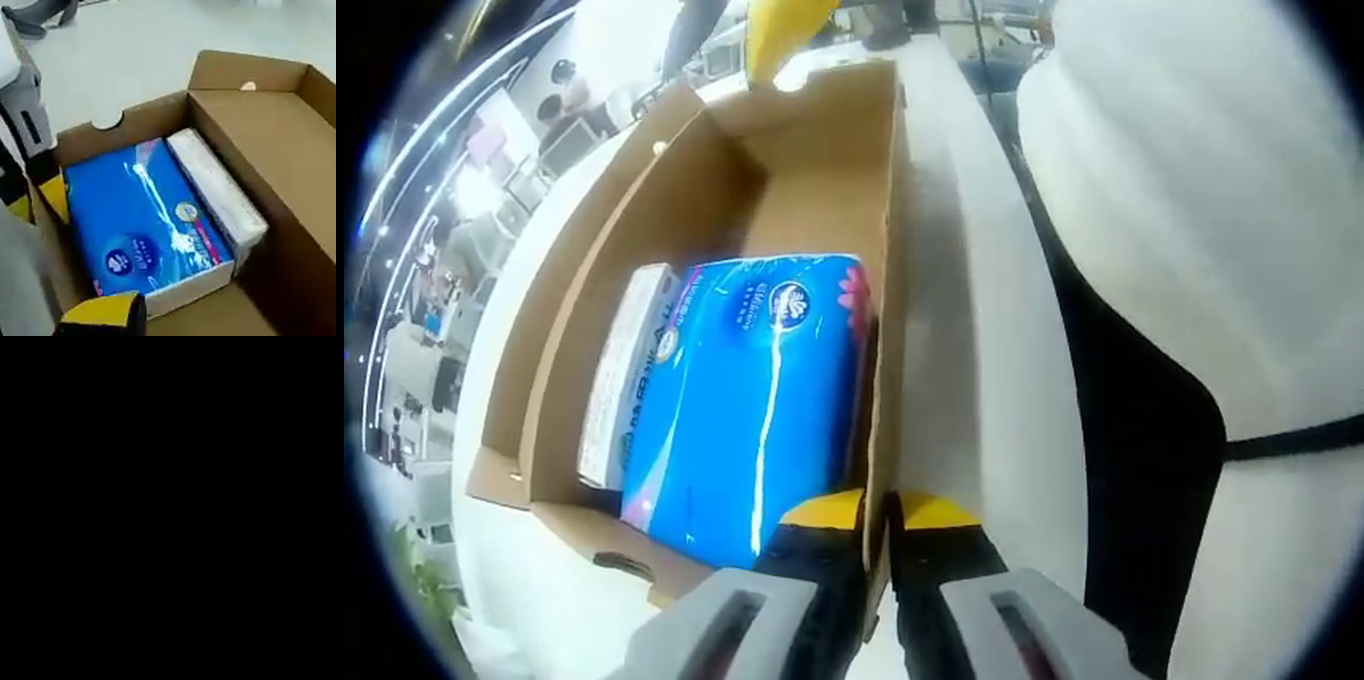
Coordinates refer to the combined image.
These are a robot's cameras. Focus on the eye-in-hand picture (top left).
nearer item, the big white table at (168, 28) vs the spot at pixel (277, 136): The spot at pixel (277, 136)
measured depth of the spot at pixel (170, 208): 238 millimetres
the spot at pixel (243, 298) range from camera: 244 millimetres
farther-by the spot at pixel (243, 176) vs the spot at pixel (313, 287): 45 millimetres
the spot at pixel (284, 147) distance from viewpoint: 254 millimetres
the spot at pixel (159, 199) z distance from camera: 244 millimetres
